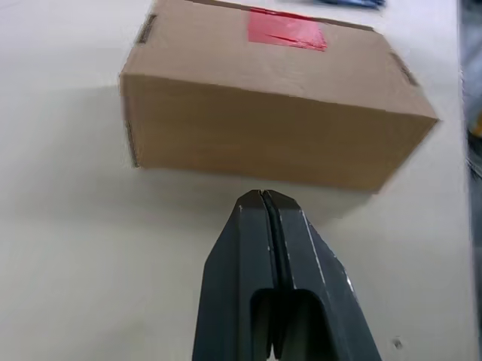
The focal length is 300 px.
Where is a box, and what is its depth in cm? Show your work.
Location: (235, 89)
Edges: (120, 78), (431, 109)
Apparent span = √((431 - 120)² + (109 - 78)²) = 313 px
Actual span ≈ 13.6 cm
Depth = focal length · actual span / apparent span = 300 · 13.6 / 313 = 13.0 cm
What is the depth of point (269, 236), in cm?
6.7
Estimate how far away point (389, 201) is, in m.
0.167
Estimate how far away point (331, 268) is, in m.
0.061
